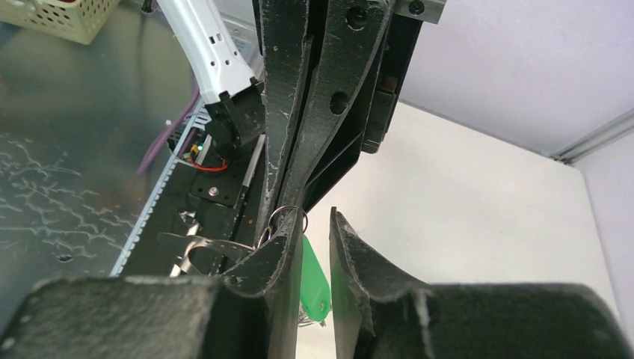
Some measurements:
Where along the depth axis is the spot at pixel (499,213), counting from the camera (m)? The depth is 0.646 meters.
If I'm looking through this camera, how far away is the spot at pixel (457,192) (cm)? Estimated at 64.0 centimeters.
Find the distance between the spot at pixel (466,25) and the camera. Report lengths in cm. The spot at pixel (466,25) sits about 60.2 centimeters away.
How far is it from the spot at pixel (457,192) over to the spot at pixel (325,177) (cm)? It's about 53.8 centimeters.
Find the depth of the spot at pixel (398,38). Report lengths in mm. The spot at pixel (398,38) sits about 143 millimeters away.
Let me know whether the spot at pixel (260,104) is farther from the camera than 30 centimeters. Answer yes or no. Yes
